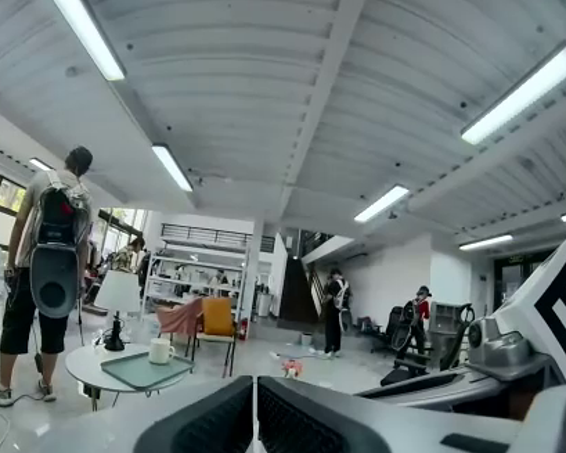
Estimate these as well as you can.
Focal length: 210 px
Tell me how far into the scene the cup located at column 161, row 351 sits, measured from the camera. Measure in centimetres. Reply in plain English.
63 cm from the camera.
Tell me how far into the scene the spot at column 76, row 340 sits, measured from the camera. Measure in centimetres. Reply in plain English.
165 cm from the camera.
Tell me how far into the scene the spot at column 186, row 322 sits, measured from the camera. Measure in centimetres. Reply in plain English.
229 cm from the camera.
